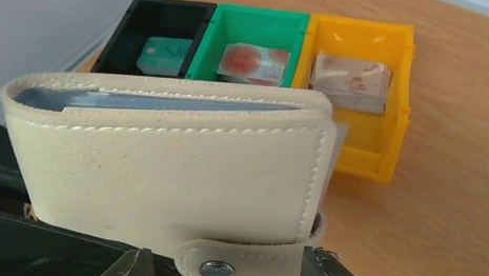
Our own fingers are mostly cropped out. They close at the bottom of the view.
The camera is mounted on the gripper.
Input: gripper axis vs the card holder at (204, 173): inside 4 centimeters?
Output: Yep.
